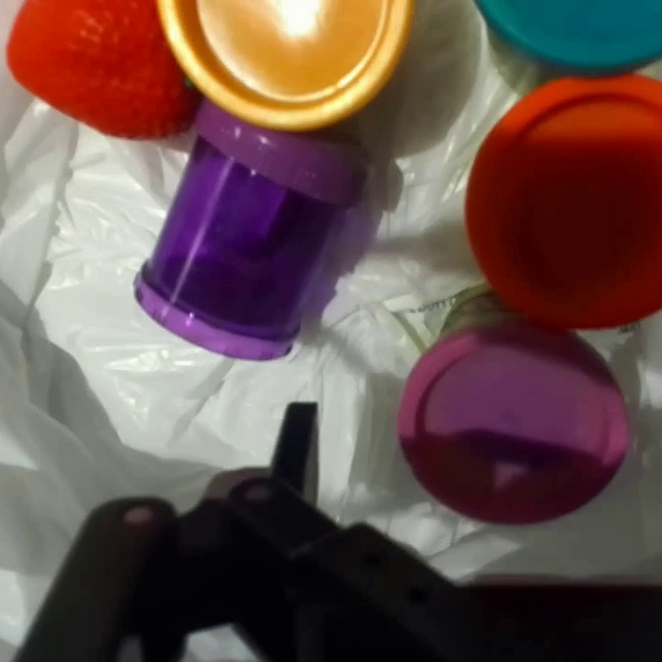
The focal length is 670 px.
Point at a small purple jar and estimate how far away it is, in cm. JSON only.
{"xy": [246, 249], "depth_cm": 16.6}
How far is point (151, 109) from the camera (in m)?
0.16
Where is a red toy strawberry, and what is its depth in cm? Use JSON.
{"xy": [101, 70], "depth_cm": 15.4}
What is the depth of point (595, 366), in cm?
15.2
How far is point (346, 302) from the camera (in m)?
0.20
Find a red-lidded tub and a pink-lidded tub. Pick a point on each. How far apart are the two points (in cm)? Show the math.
Red-lidded tub: at (598, 201), depth ≈ 14.2 cm
Pink-lidded tub: at (513, 428), depth ≈ 16.0 cm
Difference in the image plane ≈ 5.2 cm
Depth difference = 16.0 − 14.2 = 1.8 cm
Distance = √(difference in the image plane² + depth difference²) = √(5.2² + 1.8²) = 5.5 cm
